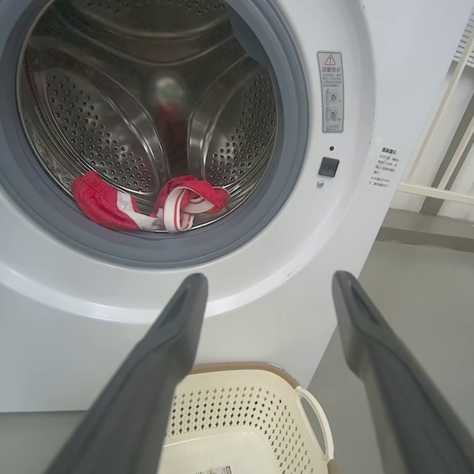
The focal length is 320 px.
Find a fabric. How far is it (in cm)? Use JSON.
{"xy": [191, 198], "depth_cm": 45.1}
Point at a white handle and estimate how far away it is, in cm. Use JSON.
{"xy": [302, 390], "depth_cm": 47.0}
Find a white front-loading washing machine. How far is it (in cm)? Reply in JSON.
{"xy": [164, 86], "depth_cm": 55.9}
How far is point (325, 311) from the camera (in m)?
0.49
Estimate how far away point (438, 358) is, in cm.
80.0
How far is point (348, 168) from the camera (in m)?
0.39
